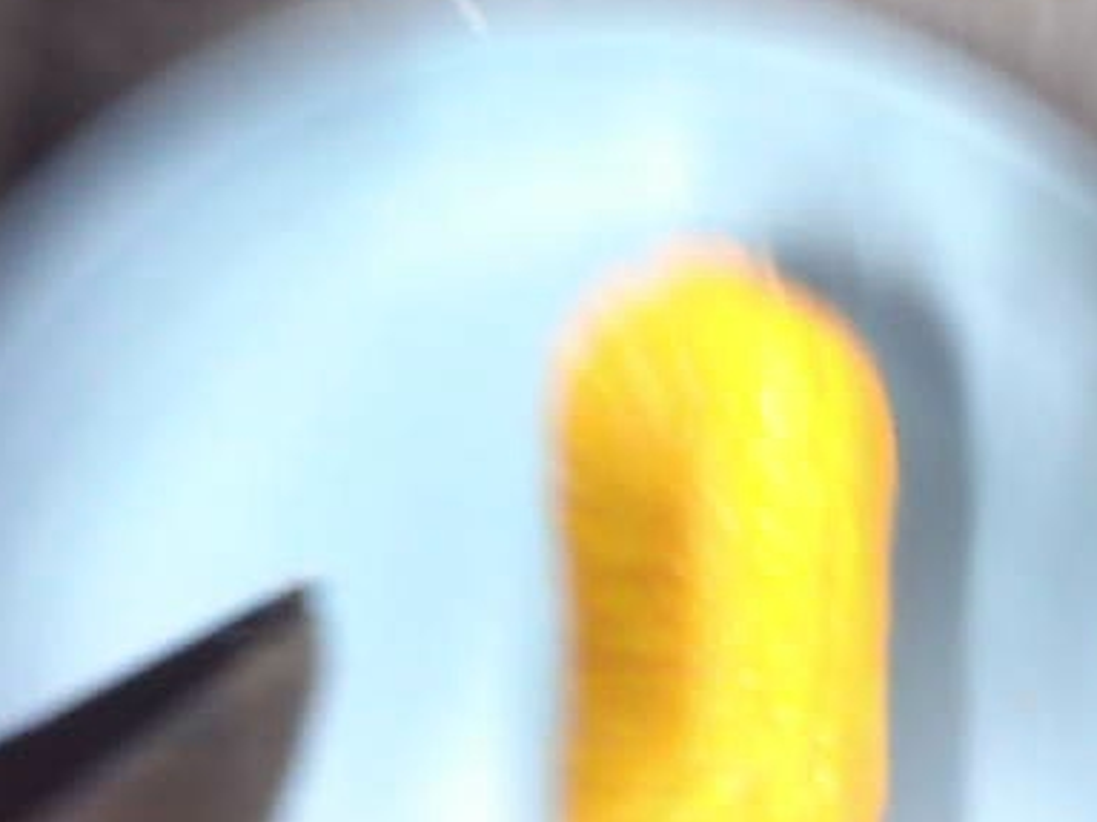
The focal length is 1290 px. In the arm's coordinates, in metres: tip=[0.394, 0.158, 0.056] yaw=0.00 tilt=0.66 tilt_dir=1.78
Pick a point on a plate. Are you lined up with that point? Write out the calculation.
Plate: pixel (236, 362)
Spot straight below the gripper: (747, 619)
Offset right in the image ≈ -0.077 m
Offset up in the image ≈ 0.038 m
Image right, in the arm's axes = (cos(yaw), sin(yaw)) = (cos(0.00), sin(0.00)) = (1.000, 0.000)
Image up, in the arm's axes = (-sin(yaw), cos(yaw)) = (0.000, 1.000)
Move = offset right * image right + offset up * image up = -0.077 * (1.000, 0.000) + 0.038 * (0.000, 1.000) = (-0.077, 0.038) m
New position = tip + move = (0.394, 0.158) + (-0.077, 0.038) = (0.317, 0.196) m
Length of the move = sqrt((-0.077)^2 + 0.038^2) = 0.086 m
Lined up (within 0.02 m)? 0.086 >= 0.02, so no
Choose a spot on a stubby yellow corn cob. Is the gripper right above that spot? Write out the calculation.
Stubby yellow corn cob: pixel (726, 428)
Spot straight below the gripper: (747, 619)
Offset right in the image ≈ -0.002 m
Offset up in the image ≈ 0.020 m
Image right, in the arm's axes = (cos(yaw), sin(yaw)) = (cos(0.00), sin(0.00)) = (1.000, 0.000)
Image up, in the arm's axes = (-sin(yaw), cos(yaw)) = (0.000, 1.000)
Move = offset right * image right + offset up * image up = -0.002 * (1.000, 0.000) + 0.020 * (0.000, 1.000) = (-0.002, 0.020) m
New position = tip + move = (0.394, 0.158) + (-0.002, 0.020) = (0.392, 0.178) m
Length of the move = sqrt((-0.002)^2 + 0.020^2) = 0.02010 m
Lined up (within 0.02 m)? 0.02010 >= 0.02, so no
